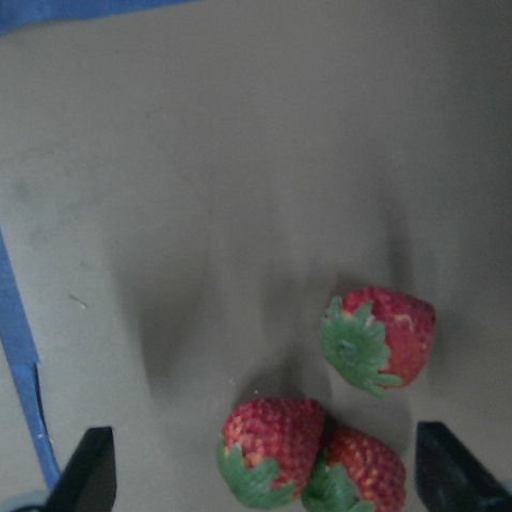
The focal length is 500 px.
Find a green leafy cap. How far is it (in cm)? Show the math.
Location: (352, 336)
Endpoints: (340, 297), (371, 393)
Size in the image = √((371 − 340)² + (393 − 297)²) = 101 px
Real size ≈ 2.9 cm
Depth = focal length × real size ÷ size in the image = 500 × 2.9 ÷ 101 = 14.4 cm
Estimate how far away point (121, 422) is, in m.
0.169
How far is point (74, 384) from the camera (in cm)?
16.4
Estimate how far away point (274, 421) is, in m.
0.150
